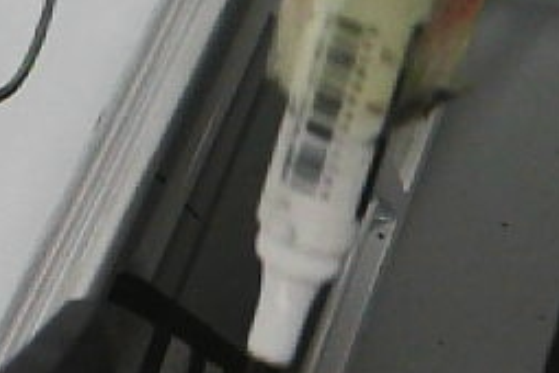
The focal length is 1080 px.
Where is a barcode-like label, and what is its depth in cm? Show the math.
Pixel: (338, 60)
Edge pixels: (302, 189), (350, 20)
Apparent size = sqrt((350 - 302)**2 + (189 - 20)**2) = 176 px
Real size ~ 2.3 cm
Distance from the camera = focal length * real size / apparent size = 1080 * 2.3 / 176 = 14.1 cm
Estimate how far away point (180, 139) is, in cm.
31.7
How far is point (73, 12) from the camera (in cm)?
29.4
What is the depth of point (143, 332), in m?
0.404
